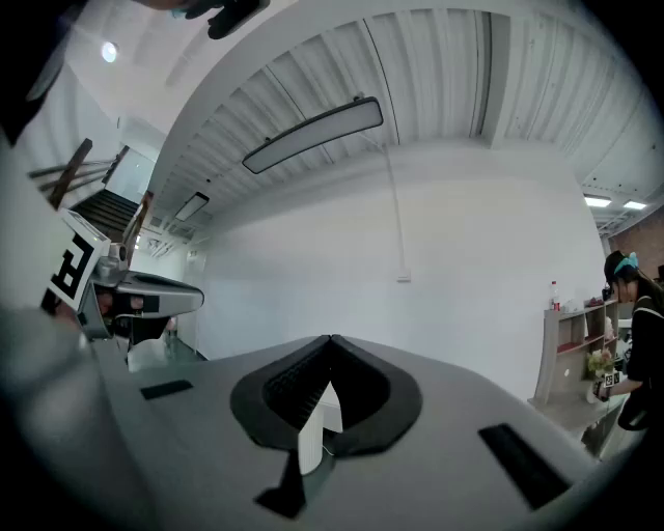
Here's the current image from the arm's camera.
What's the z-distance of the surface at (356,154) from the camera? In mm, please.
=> Roughly 1455 mm
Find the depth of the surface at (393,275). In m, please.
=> Roughly 1.003 m
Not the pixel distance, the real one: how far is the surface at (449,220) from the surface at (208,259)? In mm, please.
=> Roughly 3142 mm
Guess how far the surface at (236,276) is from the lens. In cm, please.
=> Roughly 172.5 cm
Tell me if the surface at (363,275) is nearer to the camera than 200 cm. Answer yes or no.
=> Yes
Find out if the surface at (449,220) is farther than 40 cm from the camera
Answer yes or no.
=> Yes
